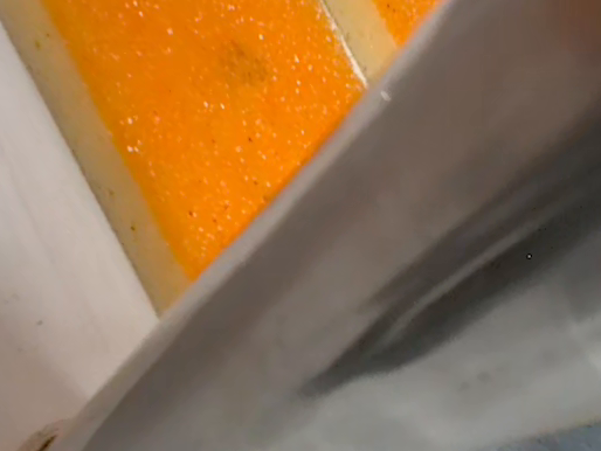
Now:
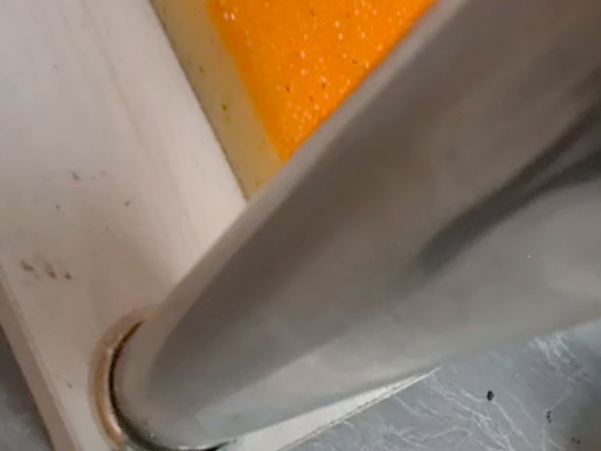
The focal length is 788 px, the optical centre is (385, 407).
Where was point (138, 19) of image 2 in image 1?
[49, 148]
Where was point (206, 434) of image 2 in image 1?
out of view
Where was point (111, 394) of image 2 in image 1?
out of view
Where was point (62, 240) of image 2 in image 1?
out of view
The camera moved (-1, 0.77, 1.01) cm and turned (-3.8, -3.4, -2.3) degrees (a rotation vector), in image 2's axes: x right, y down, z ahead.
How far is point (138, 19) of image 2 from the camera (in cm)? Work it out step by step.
In image 1: (49, 148)
Lens distortion: small, but non-square pixels can throw off triangulation
Depth by eye ~ 16.2 cm
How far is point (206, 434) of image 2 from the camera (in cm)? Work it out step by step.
In image 1: out of view, so can't triangulate
Depth by eye ~ 13.4 cm
